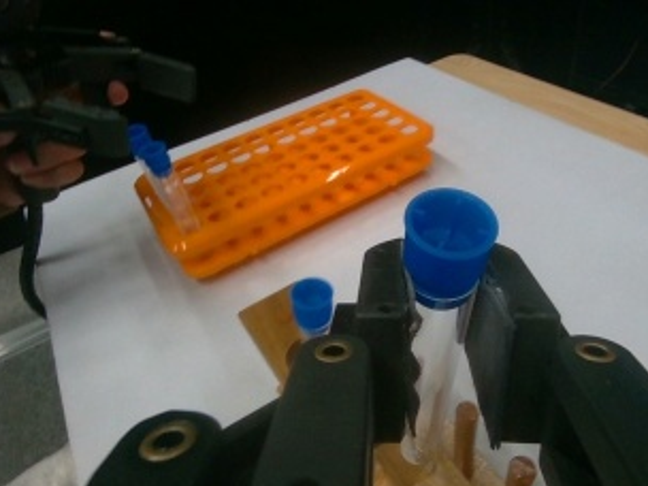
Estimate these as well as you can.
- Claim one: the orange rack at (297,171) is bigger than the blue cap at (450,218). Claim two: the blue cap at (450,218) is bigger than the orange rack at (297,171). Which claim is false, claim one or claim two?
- claim two
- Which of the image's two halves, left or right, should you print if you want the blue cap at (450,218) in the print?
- right
